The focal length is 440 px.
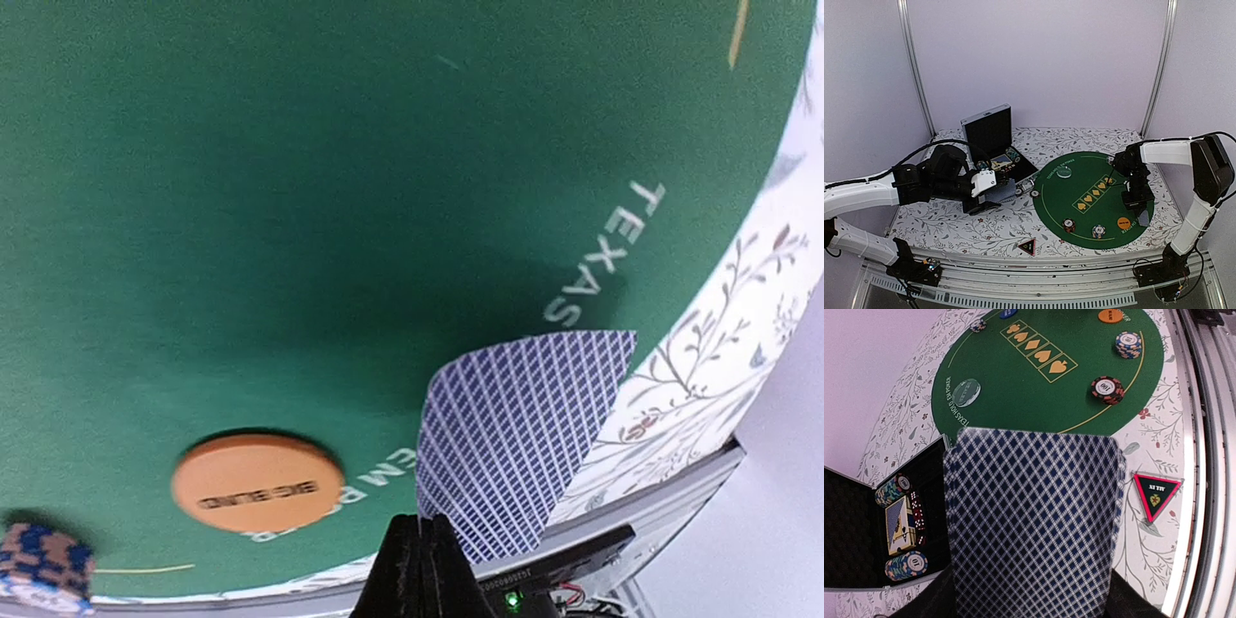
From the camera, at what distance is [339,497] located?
0.400ft

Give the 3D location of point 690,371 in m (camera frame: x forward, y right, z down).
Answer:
(0.149, 0.109, 0.025)

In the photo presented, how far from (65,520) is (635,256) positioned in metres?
0.20

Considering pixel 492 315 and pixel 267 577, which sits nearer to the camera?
pixel 492 315

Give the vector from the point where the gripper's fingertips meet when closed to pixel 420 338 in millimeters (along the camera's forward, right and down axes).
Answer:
(3, 0, -45)

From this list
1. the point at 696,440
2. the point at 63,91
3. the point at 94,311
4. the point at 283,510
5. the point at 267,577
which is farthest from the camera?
the point at 696,440

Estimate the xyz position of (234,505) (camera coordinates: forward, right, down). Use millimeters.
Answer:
(112, -52, 58)

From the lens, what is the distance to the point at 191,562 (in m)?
0.14

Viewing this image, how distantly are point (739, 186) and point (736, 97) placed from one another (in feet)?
0.09

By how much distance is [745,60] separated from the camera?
0.07m

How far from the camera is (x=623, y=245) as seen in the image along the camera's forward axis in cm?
9.7

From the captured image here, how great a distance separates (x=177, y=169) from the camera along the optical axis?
6.1 centimetres

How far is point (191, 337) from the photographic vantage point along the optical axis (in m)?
0.08

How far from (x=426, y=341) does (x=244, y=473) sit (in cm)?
6.0

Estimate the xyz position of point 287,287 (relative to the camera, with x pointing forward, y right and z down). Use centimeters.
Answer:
(8.0, -2.4, -0.4)

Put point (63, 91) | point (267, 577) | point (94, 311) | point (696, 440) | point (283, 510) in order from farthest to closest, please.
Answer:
point (696, 440) → point (267, 577) → point (283, 510) → point (94, 311) → point (63, 91)

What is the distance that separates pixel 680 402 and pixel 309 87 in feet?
0.60

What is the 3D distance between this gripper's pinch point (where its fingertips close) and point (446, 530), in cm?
1.4

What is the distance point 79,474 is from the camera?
0.308 ft

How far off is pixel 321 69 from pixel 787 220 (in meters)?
0.16

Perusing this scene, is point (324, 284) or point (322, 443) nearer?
point (324, 284)

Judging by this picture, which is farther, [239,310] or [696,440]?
[696,440]

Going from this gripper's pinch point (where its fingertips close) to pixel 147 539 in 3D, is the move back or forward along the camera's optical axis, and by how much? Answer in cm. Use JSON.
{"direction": "forward", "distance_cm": 2.7}

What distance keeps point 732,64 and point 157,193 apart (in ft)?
0.41

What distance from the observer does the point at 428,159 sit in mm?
72

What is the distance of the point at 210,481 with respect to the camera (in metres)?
0.10

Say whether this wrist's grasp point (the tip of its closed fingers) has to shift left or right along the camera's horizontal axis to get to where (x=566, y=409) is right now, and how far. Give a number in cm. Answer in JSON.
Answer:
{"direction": "right", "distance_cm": 2.9}
